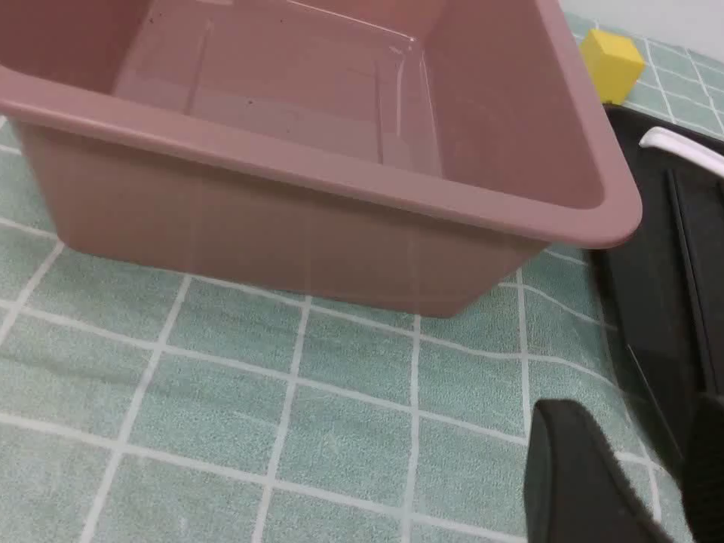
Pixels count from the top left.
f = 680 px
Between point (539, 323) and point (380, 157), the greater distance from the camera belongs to point (380, 157).
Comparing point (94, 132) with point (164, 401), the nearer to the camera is point (94, 132).
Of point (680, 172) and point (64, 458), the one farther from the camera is point (680, 172).
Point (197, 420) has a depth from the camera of 0.221 m.
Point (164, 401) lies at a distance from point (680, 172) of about 0.367 m.
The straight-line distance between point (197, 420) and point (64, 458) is 0.040 m.
